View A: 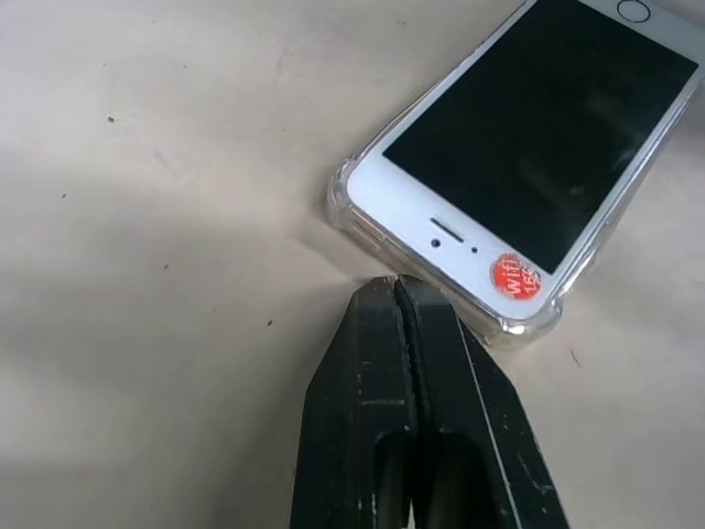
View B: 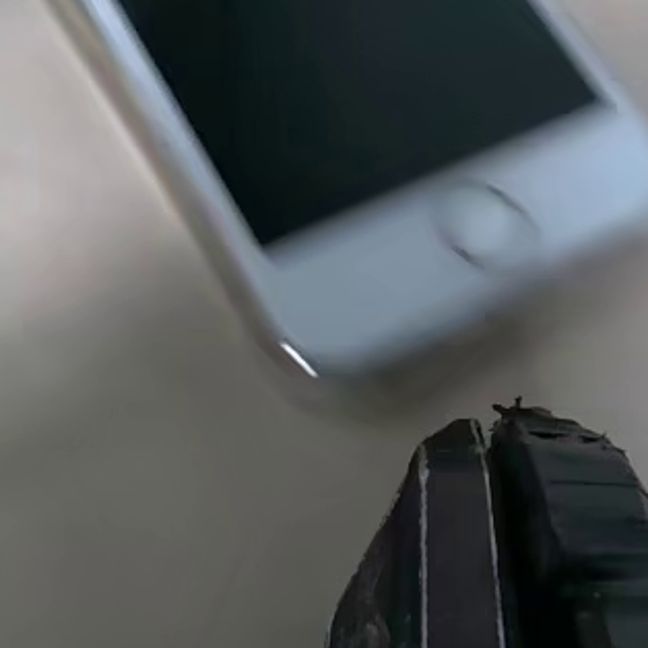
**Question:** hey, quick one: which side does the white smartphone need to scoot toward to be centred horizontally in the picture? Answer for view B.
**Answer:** Left.

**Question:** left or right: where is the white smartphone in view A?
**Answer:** Right.

